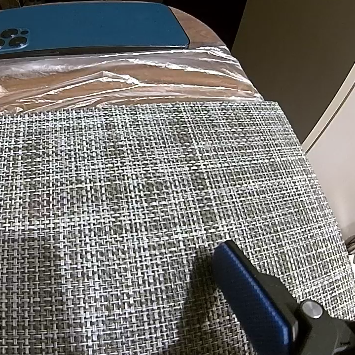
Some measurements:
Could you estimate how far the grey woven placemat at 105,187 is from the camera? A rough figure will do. About 12 centimeters
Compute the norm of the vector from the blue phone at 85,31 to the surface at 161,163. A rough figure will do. About 11 centimeters
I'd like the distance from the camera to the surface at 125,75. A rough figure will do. About 16 centimeters
